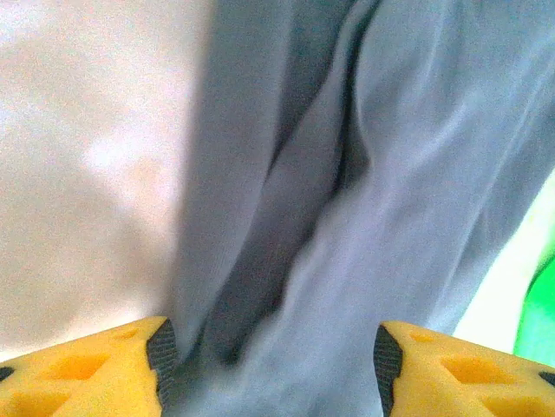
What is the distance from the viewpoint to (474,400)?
5.6 centimetres

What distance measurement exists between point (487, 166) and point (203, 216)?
0.15 meters

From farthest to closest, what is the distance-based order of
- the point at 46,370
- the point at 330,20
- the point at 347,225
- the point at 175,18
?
the point at 347,225, the point at 330,20, the point at 175,18, the point at 46,370

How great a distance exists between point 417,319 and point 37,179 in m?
0.17

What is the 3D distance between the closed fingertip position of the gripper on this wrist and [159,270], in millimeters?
40

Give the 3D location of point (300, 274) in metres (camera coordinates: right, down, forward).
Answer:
(0.011, 0.024, 0.129)

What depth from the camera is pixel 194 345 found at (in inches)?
4.71

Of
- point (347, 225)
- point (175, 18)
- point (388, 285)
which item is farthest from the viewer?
point (388, 285)

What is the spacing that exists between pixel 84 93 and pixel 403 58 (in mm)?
105

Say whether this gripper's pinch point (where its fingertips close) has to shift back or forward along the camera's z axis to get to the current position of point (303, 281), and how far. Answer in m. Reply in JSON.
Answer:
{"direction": "forward", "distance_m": 0.037}

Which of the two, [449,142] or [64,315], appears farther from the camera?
[449,142]

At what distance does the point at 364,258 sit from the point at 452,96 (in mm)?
76

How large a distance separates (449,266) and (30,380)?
17.5 centimetres

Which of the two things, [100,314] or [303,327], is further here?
[303,327]

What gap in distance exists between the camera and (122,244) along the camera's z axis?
0.312ft

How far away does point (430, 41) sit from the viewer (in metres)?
0.12

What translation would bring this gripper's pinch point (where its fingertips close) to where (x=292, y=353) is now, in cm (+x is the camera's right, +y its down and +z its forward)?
(0.8, 2.4, 4.7)

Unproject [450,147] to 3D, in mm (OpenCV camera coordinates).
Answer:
(80, -29, 152)

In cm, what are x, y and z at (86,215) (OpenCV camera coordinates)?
(-4.8, 0.1, 8.7)

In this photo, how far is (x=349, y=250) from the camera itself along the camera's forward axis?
13.9 centimetres

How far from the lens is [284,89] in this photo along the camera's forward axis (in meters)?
0.11

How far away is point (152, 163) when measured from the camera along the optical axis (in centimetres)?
9.3

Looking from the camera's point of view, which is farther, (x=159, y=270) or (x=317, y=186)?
(x=317, y=186)

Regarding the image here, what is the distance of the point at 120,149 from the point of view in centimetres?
8.8

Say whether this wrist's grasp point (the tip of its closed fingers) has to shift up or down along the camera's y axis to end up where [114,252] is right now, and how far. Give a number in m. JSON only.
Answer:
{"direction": "up", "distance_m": 0.023}

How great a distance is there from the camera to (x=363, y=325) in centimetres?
15.8
